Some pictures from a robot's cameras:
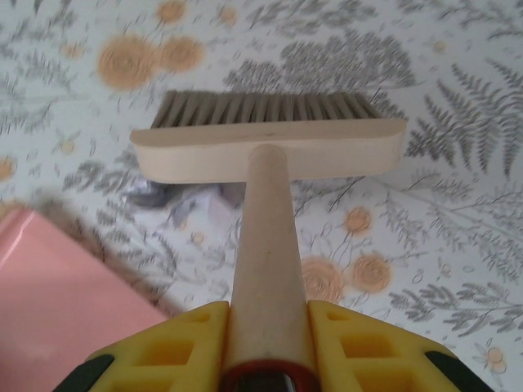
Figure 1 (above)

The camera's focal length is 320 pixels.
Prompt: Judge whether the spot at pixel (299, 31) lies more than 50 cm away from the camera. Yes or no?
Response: no

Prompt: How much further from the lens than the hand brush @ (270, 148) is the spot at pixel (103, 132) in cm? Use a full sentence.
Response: The depth of the spot at pixel (103, 132) minus the depth of the hand brush @ (270, 148) comes out to 7.2 cm.

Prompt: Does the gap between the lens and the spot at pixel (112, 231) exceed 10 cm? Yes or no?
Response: yes

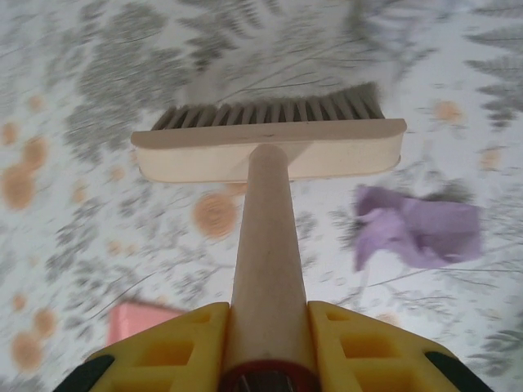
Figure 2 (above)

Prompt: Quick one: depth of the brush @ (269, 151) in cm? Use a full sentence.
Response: Along the camera's viewing axis, the brush @ (269, 151) is 16.3 cm out.

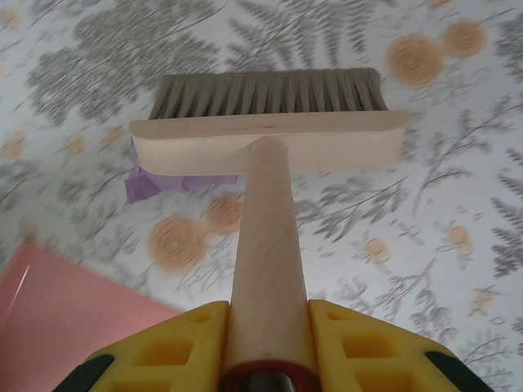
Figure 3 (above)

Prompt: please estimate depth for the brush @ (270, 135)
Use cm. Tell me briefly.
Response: The camera depth at the brush @ (270, 135) is 16.7 cm.

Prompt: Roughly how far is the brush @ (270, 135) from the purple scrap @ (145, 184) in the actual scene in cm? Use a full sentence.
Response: The real-world distance between the brush @ (270, 135) and the purple scrap @ (145, 184) is approximately 10.9 cm.

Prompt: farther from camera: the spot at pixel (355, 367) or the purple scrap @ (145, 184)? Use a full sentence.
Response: When the spot at pixel (355, 367) and the purple scrap @ (145, 184) are compared by camera distance, the farther is the purple scrap @ (145, 184).

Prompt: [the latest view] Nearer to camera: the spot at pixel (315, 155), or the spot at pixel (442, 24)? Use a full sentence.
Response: Of the spot at pixel (442, 24) and the spot at pixel (315, 155), the one nearer the lens is the spot at pixel (315, 155).

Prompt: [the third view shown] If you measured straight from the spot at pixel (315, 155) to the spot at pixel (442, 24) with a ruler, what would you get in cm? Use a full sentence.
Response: The real-world distance between the spot at pixel (315, 155) and the spot at pixel (442, 24) is approximately 16.2 cm.

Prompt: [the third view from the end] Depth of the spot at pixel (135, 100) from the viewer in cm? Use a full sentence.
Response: The spot at pixel (135, 100) has a depth from the camera of 24.1 cm.

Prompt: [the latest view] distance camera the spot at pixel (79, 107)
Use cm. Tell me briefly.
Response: The depth of the spot at pixel (79, 107) is 23.5 cm.

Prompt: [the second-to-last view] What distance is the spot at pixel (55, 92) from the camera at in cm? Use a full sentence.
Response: The spot at pixel (55, 92) is at a depth of 30.9 cm.

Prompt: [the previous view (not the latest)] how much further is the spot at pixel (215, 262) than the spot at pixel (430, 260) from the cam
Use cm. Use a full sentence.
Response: Along the optical axis, the spot at pixel (215, 262) is offset behind the spot at pixel (430, 260) by 6.4 cm.

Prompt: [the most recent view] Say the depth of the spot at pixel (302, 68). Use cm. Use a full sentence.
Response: From the lens, the spot at pixel (302, 68) is about 23.4 cm away.

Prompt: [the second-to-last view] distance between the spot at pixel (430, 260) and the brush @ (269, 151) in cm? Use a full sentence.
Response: Measured in 3D, the distance from the spot at pixel (430, 260) to the brush @ (269, 151) is 13.5 cm.

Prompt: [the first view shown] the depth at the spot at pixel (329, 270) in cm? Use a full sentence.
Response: The distance between the lens and the spot at pixel (329, 270) is 22.8 cm.

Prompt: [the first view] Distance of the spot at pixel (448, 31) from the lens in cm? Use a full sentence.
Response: Judging by eye, the spot at pixel (448, 31) is 26.3 cm from the camera.

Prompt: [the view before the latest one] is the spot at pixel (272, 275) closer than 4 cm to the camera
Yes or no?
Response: no

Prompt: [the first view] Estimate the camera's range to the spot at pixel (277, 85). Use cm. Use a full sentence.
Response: Relative to the camera, the spot at pixel (277, 85) sits at a depth of 24.8 cm.

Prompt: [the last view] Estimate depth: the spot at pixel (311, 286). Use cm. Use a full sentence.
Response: The spot at pixel (311, 286) appears at a camera distance of 21.7 cm.

